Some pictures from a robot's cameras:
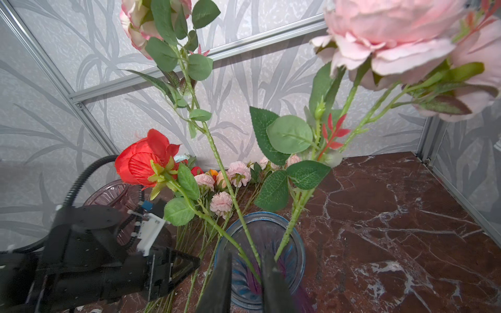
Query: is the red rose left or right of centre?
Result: left
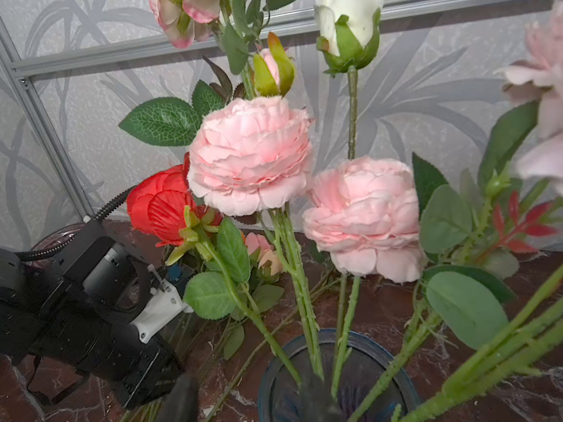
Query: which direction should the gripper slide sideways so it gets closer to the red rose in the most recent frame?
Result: left
